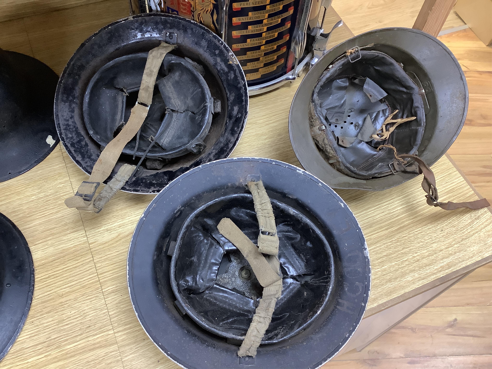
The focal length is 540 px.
Q: Determine whether the brodie helmet at (147,105) is wider than 200 millimeters.
A) Yes
B) No
A: A
Q: Can you tell how far the brodie helmet at (147,105) is from the camera?
A) 378 millimeters
B) 260 millimeters
C) 549 millimeters
D) 798 millimeters
A: D
